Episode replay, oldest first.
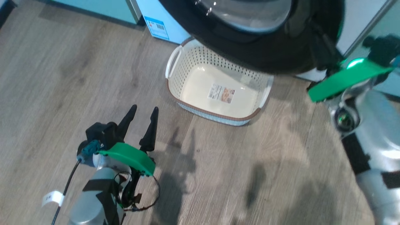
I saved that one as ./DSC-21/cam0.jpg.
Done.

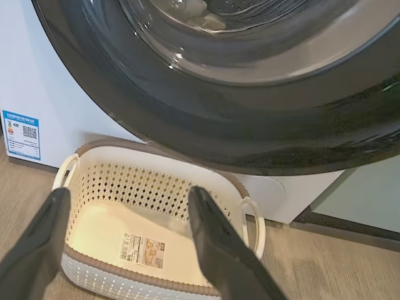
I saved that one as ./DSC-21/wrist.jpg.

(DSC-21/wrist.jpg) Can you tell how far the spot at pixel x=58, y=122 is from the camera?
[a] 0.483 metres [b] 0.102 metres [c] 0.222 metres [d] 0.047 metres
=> a
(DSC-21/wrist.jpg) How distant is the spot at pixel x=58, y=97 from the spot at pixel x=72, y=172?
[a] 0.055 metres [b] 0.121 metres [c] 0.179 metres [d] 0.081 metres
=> b
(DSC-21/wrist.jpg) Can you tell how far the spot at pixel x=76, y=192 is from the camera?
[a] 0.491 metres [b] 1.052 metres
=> a
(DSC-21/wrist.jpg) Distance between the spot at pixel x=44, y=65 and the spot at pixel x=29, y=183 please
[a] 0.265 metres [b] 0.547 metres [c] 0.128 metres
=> a
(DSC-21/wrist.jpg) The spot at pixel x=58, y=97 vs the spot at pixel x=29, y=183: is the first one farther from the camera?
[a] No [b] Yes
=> a
